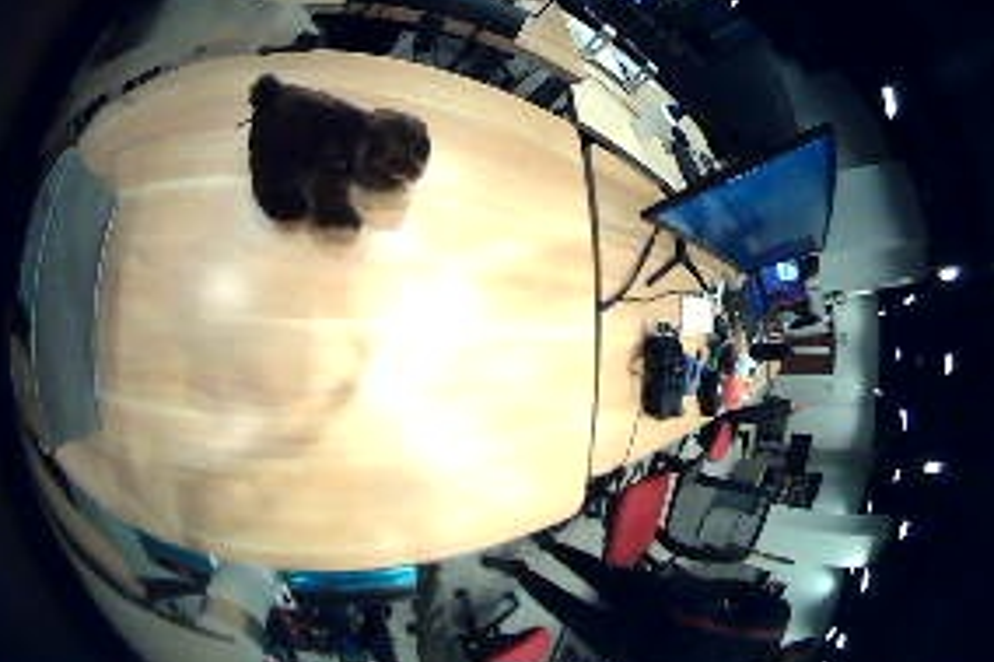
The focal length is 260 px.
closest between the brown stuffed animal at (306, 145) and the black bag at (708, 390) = The brown stuffed animal
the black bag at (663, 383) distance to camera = 0.49 m
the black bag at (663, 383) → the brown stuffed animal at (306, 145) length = 0.70 m
